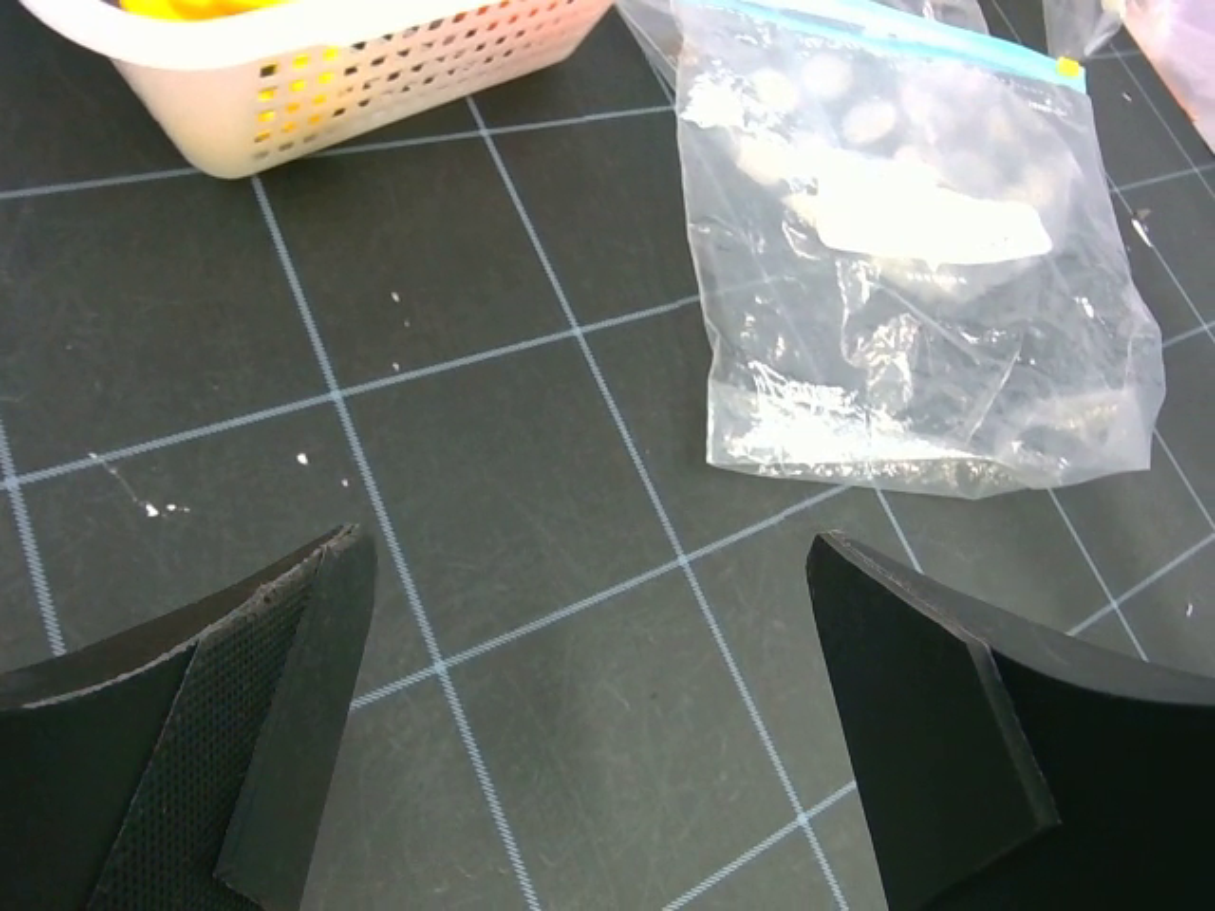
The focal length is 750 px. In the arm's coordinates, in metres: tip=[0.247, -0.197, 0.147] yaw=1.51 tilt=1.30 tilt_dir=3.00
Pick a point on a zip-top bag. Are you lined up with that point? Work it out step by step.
Zip-top bag: pixel (912, 285)
Where the gripper would land, going straight down: (480, 654)
Error right in the image: about 0.191 m
Error up in the image: about 0.180 m
Image right, in the arm's axes = (cos(yaw), sin(yaw)) = (cos(1.51), sin(1.51)) = (0.061, 0.998)
Image up, in the arm's axes = (-sin(yaw), cos(yaw)) = (-0.998, 0.061)
Move = error right * image right + error up * image up = 0.191 * (0.061, 0.998) + 0.180 * (-0.998, 0.061) = (-0.168, 0.202) m
New position = tip + move = (0.247, -0.197) + (-0.168, 0.202) = (0.079, 0.005) m
Distance to move = sqrt((-0.168)^2 + 0.202^2) = 0.263 m
Lined up (within 0.02 m)? 0.263 >= 0.02, so no
